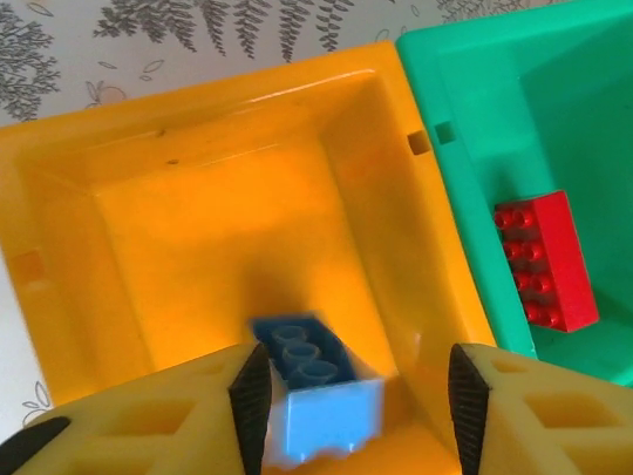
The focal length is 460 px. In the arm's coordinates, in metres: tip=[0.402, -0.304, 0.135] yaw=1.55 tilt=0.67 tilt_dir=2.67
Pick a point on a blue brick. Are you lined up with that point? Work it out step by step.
Blue brick: pixel (306, 355)
Where the gripper would land if lowered straight down: (281, 317)
Gap right in the picture ≈ 0.004 m
Gap up in the picture ≈ -0.010 m
Picture right, in the arm's axes = (cos(yaw), sin(yaw)) = (cos(1.55), sin(1.55)) = (0.021, 1.000)
Picture up, in the arm's axes = (-sin(yaw), cos(yaw)) = (-1.000, 0.021)
Move = gap right × picture right + gap up × picture up = 0.004 × (0.021, 1.000) + (-0.010) × (-1.000, 0.021) = (0.010, 0.004) m
Goal = tip + move = (0.402, -0.304) + (0.010, 0.004) = (0.412, -0.300) m
Distance to move = √(0.010² + 0.004²) = 0.011 m
Lined up (within 0.02 m)? 0.011 < 0.02, so yes
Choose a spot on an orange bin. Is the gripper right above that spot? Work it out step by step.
Orange bin: pixel (206, 138)
Where the gripper would land if lowered straight down: (281, 317)
Gap right in the picture ≈ -0.030 m
Gap up in the picture ≈ 0.064 m
Picture right, in the arm's axes = (cos(yaw), sin(yaw)) = (cos(1.55), sin(1.55)) = (0.021, 1.000)
Picture up, in the arm's axes = (-sin(yaw), cos(yaw)) = (-1.000, 0.021)
Move = gap right × picture right + gap up × picture up = -0.030 × (0.021, 1.000) + 0.064 × (-1.000, 0.021) = (-0.065, -0.029) m
Goal = tip + move = (0.402, -0.304) + (-0.065, -0.029) = (0.337, -0.333) m
Distance to move = √((-0.065)² + (-0.029)²) = 0.071 m
Lined up (within 0.02 m)? 0.071 ≥ 0.02, so no
